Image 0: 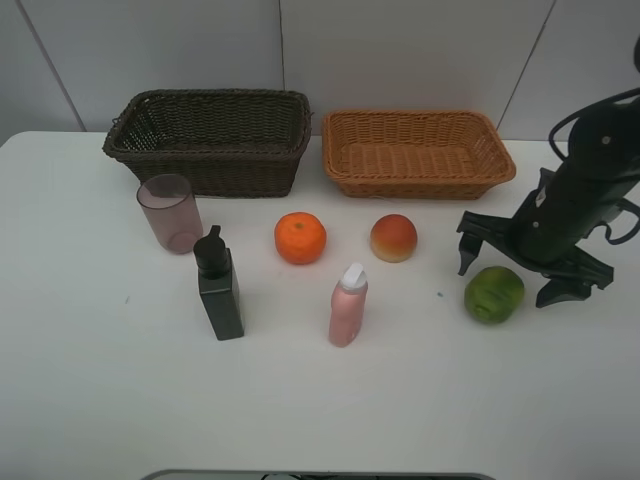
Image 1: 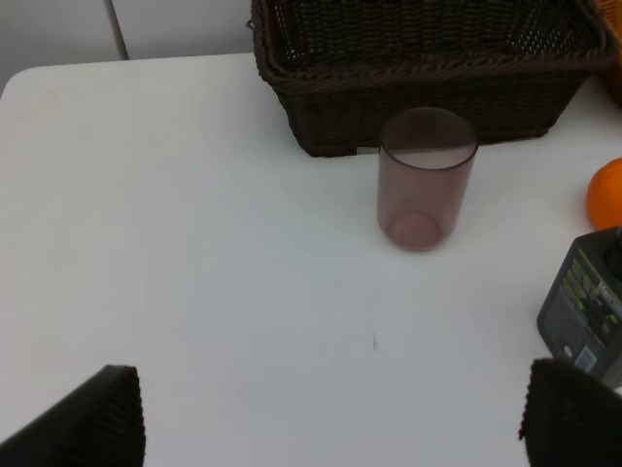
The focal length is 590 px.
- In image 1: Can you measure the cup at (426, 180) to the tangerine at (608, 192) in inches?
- It's about 6.6 inches.
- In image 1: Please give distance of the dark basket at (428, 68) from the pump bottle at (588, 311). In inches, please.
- approx 8.7 inches
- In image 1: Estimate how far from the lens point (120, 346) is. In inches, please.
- 17.0 inches from the camera.
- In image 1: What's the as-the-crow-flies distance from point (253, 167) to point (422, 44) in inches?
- That's roughly 10.0 inches.
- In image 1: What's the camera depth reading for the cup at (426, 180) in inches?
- Close to 16.1 inches.
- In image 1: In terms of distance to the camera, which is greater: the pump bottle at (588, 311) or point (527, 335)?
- That would be point (527, 335).
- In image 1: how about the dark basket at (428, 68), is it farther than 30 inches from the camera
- no
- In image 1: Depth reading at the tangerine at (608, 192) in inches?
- 18.5 inches, roughly.
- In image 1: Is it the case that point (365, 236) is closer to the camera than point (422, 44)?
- yes
